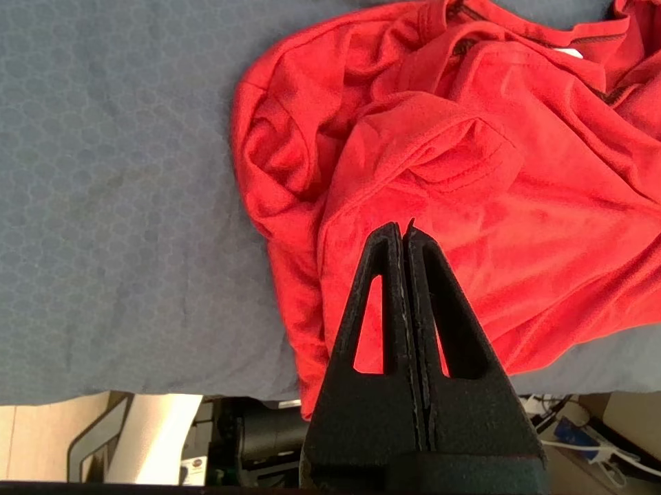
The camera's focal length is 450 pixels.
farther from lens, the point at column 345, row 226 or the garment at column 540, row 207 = garment at column 540, row 207
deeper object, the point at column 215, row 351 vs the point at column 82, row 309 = point at column 215, row 351
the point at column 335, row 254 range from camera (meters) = 0.21
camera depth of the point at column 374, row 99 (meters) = 0.22
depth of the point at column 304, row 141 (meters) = 0.21
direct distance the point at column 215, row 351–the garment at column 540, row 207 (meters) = 0.21
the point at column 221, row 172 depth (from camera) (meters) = 0.22
